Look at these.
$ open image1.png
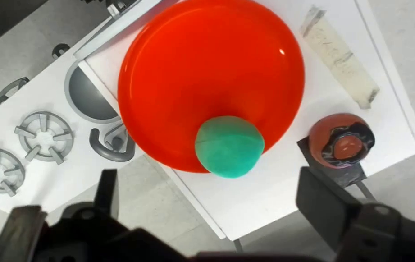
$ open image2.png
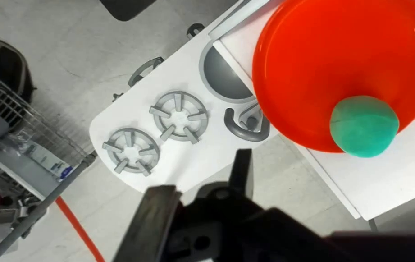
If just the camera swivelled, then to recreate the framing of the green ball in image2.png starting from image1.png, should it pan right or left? left
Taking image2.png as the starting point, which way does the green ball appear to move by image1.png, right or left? left
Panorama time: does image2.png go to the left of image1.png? yes
